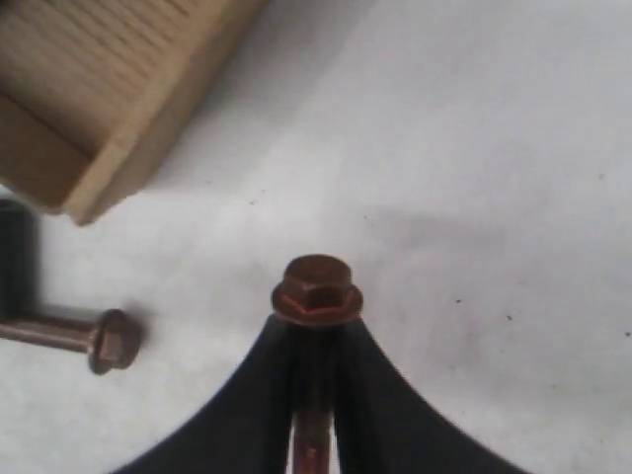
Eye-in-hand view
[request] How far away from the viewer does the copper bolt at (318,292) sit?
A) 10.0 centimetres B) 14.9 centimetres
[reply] A)
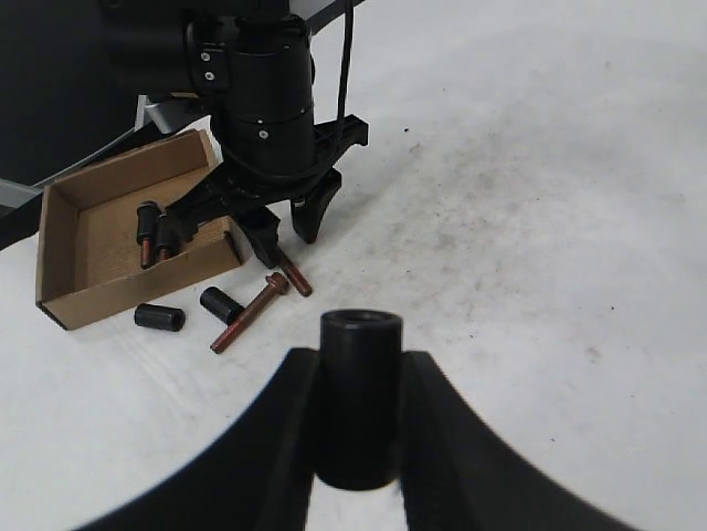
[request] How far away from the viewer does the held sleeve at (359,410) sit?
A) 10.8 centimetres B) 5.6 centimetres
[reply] A)
